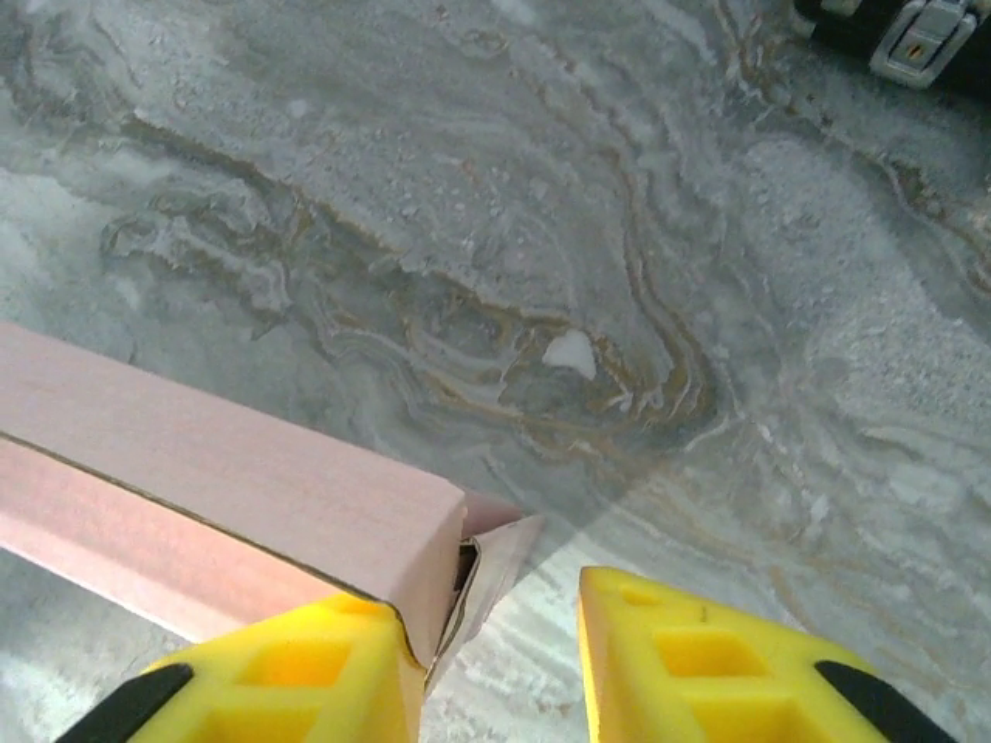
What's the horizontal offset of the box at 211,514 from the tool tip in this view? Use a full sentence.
To line the gripper up with the box at 211,514, it needs to move 0.041 metres left.
